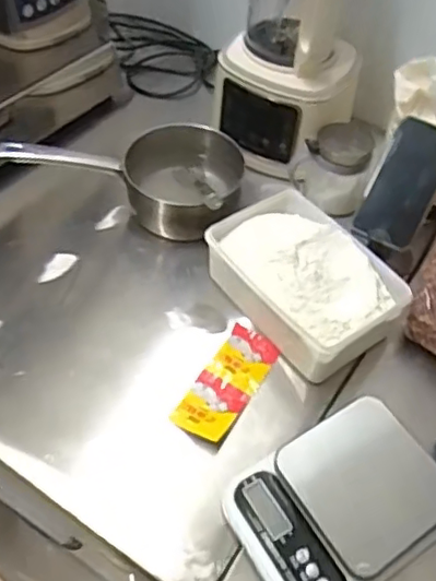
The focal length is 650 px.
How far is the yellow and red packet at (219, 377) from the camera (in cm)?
71.4
